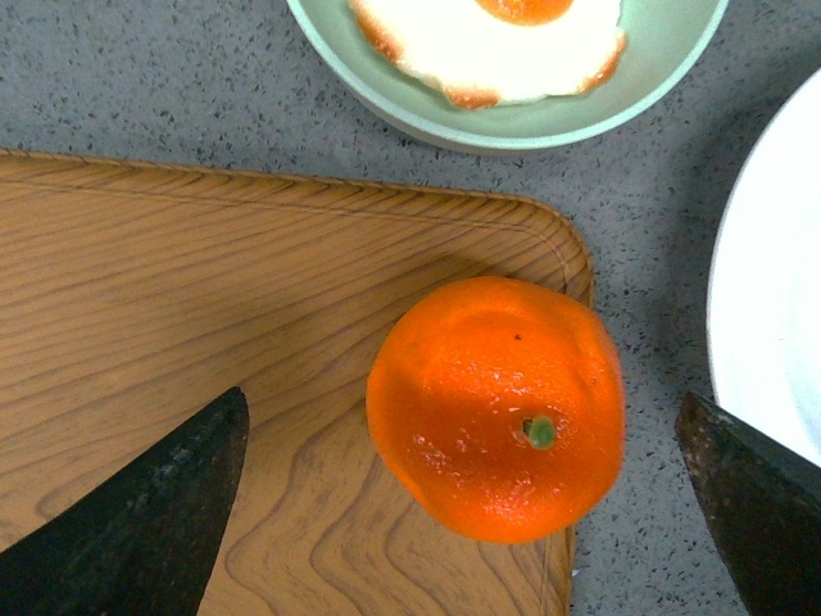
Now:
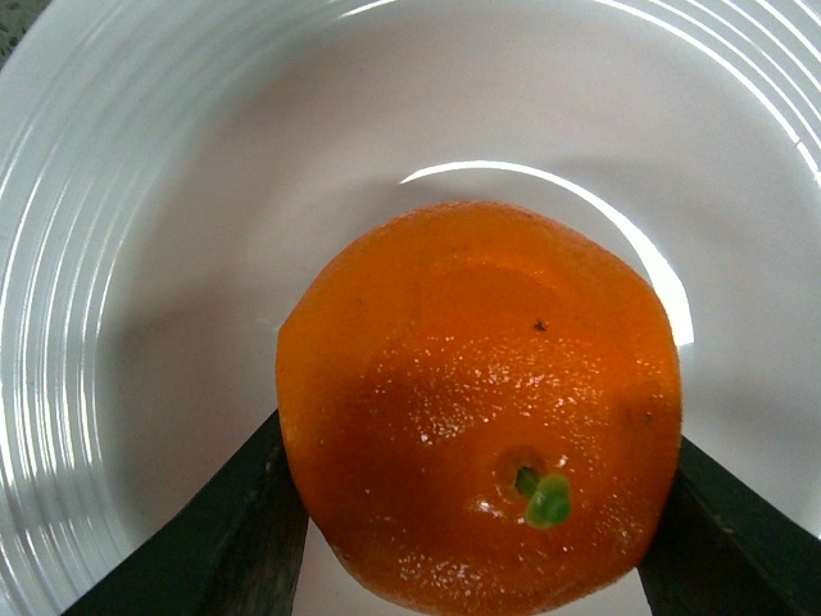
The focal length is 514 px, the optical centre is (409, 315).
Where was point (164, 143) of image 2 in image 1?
out of view
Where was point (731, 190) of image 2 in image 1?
out of view
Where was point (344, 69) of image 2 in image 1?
out of view
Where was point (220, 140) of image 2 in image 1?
out of view
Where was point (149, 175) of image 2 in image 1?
out of view
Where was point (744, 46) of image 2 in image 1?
out of view
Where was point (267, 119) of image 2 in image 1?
out of view
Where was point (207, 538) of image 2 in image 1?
on the gripper
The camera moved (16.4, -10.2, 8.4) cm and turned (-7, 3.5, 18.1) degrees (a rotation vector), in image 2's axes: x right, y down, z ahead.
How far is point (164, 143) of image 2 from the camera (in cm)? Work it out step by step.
In image 1: out of view, so can't triangulate
Depth by eye: about 9.6 cm
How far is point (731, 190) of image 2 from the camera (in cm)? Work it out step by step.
In image 1: out of view, so can't triangulate
Depth by eye: about 11.9 cm
